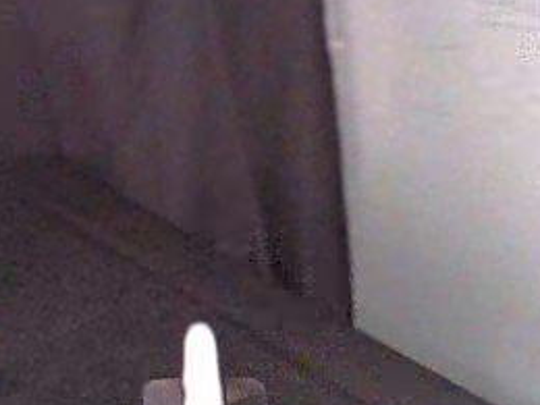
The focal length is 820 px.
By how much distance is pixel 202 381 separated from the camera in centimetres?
15.0

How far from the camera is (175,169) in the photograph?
0.893 meters

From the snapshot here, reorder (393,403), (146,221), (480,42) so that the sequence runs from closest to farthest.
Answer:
(393,403) < (146,221) < (480,42)

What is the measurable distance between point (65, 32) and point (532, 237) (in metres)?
0.484

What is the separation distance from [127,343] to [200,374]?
1.371 ft

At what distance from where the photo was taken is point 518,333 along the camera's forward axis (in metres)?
0.863

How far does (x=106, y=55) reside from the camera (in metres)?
0.807

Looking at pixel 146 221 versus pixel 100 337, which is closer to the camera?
pixel 100 337

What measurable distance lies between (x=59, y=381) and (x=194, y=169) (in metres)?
0.396

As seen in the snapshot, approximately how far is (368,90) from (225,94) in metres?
0.151

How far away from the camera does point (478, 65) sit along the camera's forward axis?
0.755m

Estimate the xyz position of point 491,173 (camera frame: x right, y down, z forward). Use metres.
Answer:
(0.203, -0.030, 0.801)

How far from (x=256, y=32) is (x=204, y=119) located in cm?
10.9

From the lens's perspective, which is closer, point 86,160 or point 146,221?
point 146,221

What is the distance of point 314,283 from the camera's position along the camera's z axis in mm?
1013

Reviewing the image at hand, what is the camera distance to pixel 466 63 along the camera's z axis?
763 mm

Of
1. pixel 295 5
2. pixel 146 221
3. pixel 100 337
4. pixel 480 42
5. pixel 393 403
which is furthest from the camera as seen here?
pixel 295 5

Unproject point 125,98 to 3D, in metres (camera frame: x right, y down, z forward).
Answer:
(-0.151, -0.109, 0.844)

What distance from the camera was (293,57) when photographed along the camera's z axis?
86.6 cm

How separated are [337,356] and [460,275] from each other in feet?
1.298

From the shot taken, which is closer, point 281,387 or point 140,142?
point 281,387

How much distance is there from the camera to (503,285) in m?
0.850

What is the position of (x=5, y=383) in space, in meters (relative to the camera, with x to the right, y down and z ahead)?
(-0.176, 0.120, 0.541)
